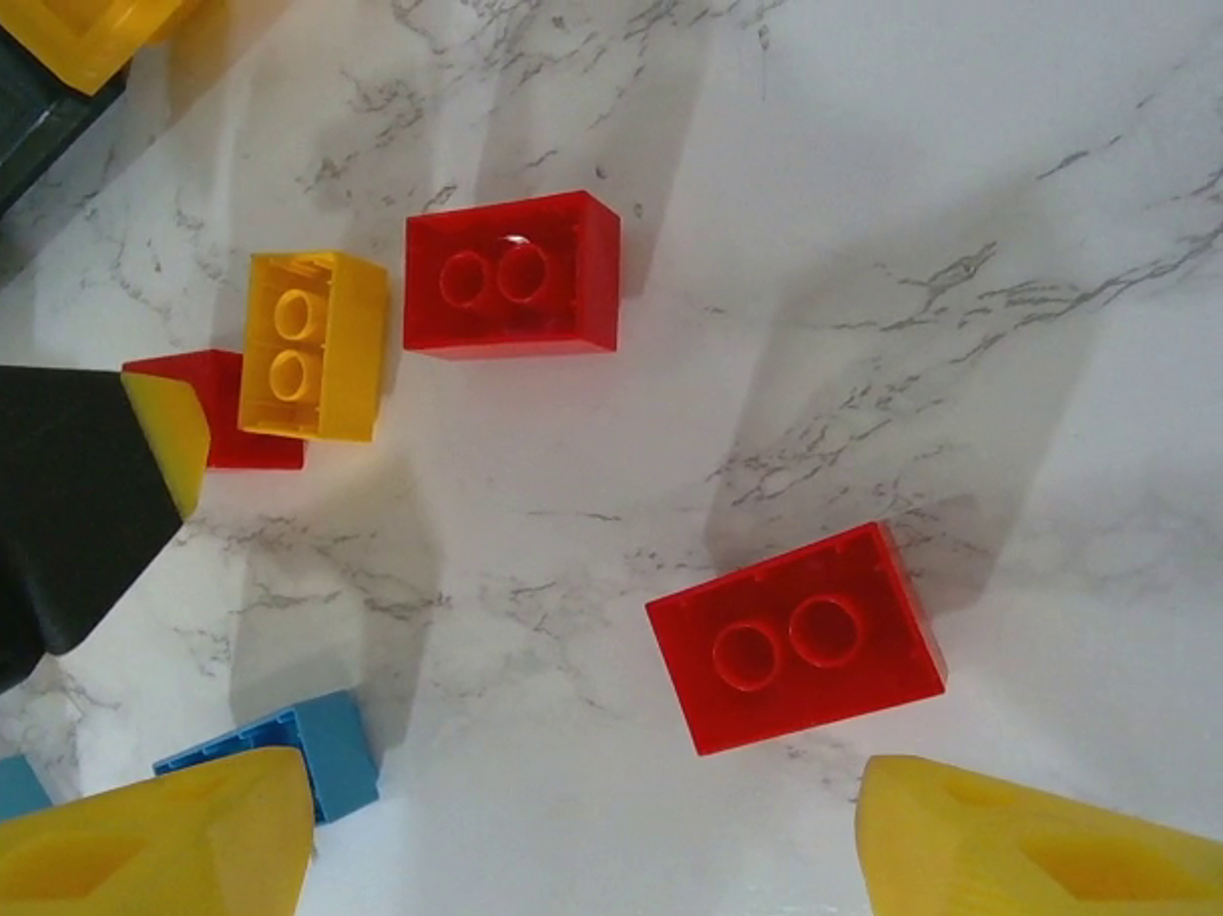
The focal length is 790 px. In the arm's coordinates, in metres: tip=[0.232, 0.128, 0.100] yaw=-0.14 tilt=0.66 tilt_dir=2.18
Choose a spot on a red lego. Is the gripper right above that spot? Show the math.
Red lego: at (810, 637)
Spot straight below the gripper: (748, 687)
Offset right in the picture ≈ 0.012 m
Offset up in the picture ≈ 0.010 m
Picture right, in the arm's axes = (cos(yaw), sin(yaw)) = (cos(-0.14), sin(-0.14)) = (0.990, -0.140)
Picture up, in the arm's axes = (-sin(yaw), cos(yaw)) = (0.140, 0.990)
Move = offset right × picture right + offset up × picture up = 0.012 × (0.990, -0.140) + 0.010 × (0.140, 0.990) = (0.013, 0.008) m
Goal = tip + move = (0.232, 0.128) + (0.013, 0.008) = (0.245, 0.136) m
Distance to move = √(0.013² + 0.008²) = 0.015 m
Lined up (within 0.02 m)? 0.015 < 0.02, so yes
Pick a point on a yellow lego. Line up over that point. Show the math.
Yellow lego: at (320, 302)
Spot straight below the gripper: (748, 687)
Offset right in the picture ≈ -0.110 m
Offset up in the picture ≈ 0.087 m
Picture right, in the arm's axes = (cos(yaw), sin(yaw)) = (cos(-0.14), sin(-0.14)) = (0.990, -0.140)
Picture up, in the arm's axes = (-sin(yaw), cos(yaw)) = (0.140, 0.990)
Move = offset right × picture right + offset up × picture up = -0.110 × (0.990, -0.140) + 0.087 × (0.140, 0.990) = (-0.097, 0.102) m
Goal = tip + move = (0.232, 0.128) + (-0.097, 0.102) = (0.135, 0.230) m
Distance to move = √((-0.097)² + 0.102²) = 0.141 m
Lined up before moving (within 0.02 m)? 0.141 ≥ 0.02, so no
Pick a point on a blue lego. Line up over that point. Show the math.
Blue lego: at (324, 728)
Spot straight below the gripper: (748, 687)
Offset right in the picture ≈ -0.116 m
Offset up in the picture ≈ -0.023 m
Picture right, in the arm's axes = (cos(yaw), sin(yaw)) = (cos(-0.14), sin(-0.14)) = (0.990, -0.140)
Picture up, in the arm's axes = (-sin(yaw), cos(yaw)) = (0.140, 0.990)
Move = offset right × picture right + offset up × picture up = -0.116 × (0.990, -0.140) + (-0.023) × (0.140, 0.990) = (-0.118, -0.007) m
Goal = tip + move = (0.232, 0.128) + (-0.118, -0.007) = (0.114, 0.121) m
Distance to move = √((-0.118)² + (-0.007)²) = 0.118 m
Lined up before moving (within 0.02 m)? 0.118 ≥ 0.02, so no
